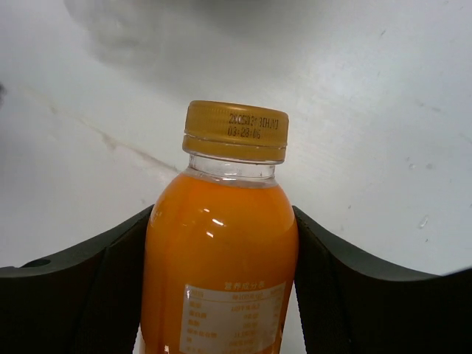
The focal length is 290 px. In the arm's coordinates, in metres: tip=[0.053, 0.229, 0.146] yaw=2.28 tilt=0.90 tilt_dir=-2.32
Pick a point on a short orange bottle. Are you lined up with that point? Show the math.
Short orange bottle: pixel (221, 251)
Going straight down, the gripper lands at: (224, 213)
Offset right in the picture: about 0.009 m
Offset up in the picture: about -0.008 m
Picture right, in the arm's axes = (cos(yaw), sin(yaw)) = (cos(2.28), sin(2.28)) = (-0.651, 0.759)
Picture up, in the arm's axes = (-sin(yaw), cos(yaw)) = (-0.759, -0.651)
Move = offset right * picture right + offset up * picture up = 0.009 * (-0.651, 0.759) + (-0.008) * (-0.759, -0.651) = (0.000, 0.012) m
Goal = tip + move = (0.053, 0.229) + (0.000, 0.012) = (0.053, 0.241) m
Distance to move = sqrt(0.000^2 + 0.012^2) = 0.012 m
Lined up (within 0.02 m)? 0.012 < 0.02, so yes
